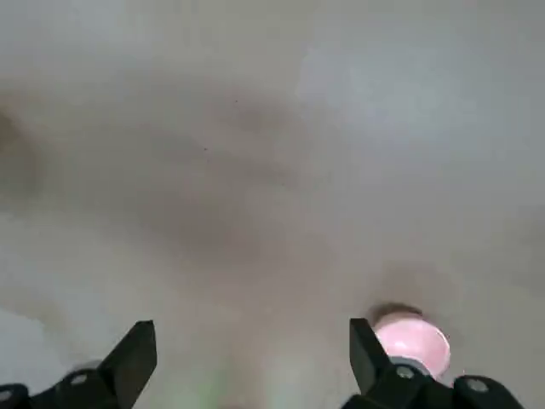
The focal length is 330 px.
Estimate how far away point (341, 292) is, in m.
0.562
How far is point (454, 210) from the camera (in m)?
0.495
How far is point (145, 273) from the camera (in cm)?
60.2
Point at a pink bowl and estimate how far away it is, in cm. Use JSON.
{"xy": [405, 336], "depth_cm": 54.7}
